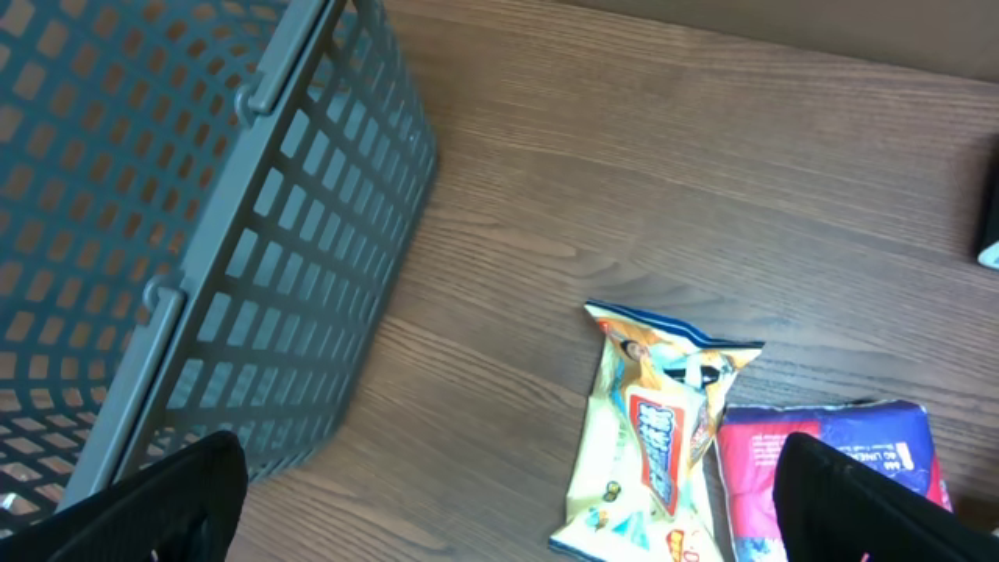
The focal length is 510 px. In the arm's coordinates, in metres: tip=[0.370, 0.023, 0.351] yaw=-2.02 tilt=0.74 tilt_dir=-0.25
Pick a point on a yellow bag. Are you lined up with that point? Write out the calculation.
Yellow bag: at (636, 501)
Where the gripper would land if lowered vertically: (573, 428)
Gap right in the image ~ 0.047 m
Gap up in the image ~ -0.054 m
Image right, in the arm's axes = (cos(yaw), sin(yaw)) = (cos(-2.02), sin(-2.02)) = (-0.434, -0.901)
Image up, in the arm's axes = (-sin(yaw), cos(yaw)) = (0.901, -0.434)
Move = gap right * image right + gap up * image up = 0.047 * (-0.434, -0.901) + (-0.054) * (0.901, -0.434) = (-0.069, -0.019) m
Goal = tip + move = (0.370, 0.023) + (-0.069, -0.019) = (0.301, 0.004) m
Length of the move = sqrt((-0.069)**2 + (-0.019)**2) = 0.072 m
Lined up (within 0.02 m)? 0.072 >= 0.02, so no
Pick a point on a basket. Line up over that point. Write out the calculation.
Basket: at (230, 241)
Where the gripper would land if lowered vertically: (573, 428)
Gap right in the image ~ -0.148 m
Gap up in the image ~ 0.088 m
Image right, in the arm's axes = (cos(yaw), sin(yaw)) = (cos(-2.02), sin(-2.02)) = (-0.434, -0.901)
Image up, in the arm's axes = (-sin(yaw), cos(yaw)) = (0.901, -0.434)
Move = gap right * image right + gap up * image up = -0.148 * (-0.434, -0.901) + 0.088 * (0.901, -0.434) = (0.144, 0.095) m
Goal = tip + move = (0.370, 0.023) + (0.144, 0.095) = (0.514, 0.118) m
Length of the move = sqrt(0.144**2 + 0.095**2) = 0.173 m
Lined up already (within 0.02 m)? 0.173 >= 0.02, so no
